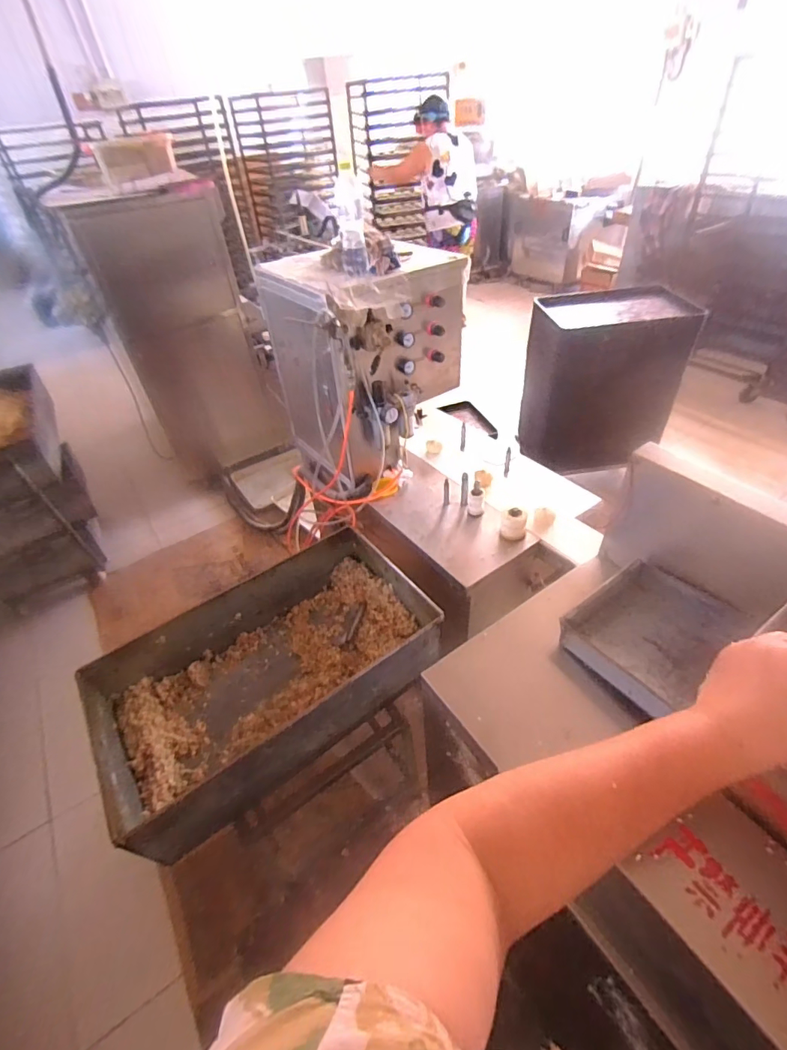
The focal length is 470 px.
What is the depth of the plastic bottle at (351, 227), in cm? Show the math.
Opposite edges: (345, 168), (355, 275)
Real span ≈ 27.6 cm
Span in the image = √((355 - 345)² + (275 - 168)²) = 107 px
Distance from the camera = focal length · real span / span in the image = 470 · 27.6 / 107 = 121.2 cm
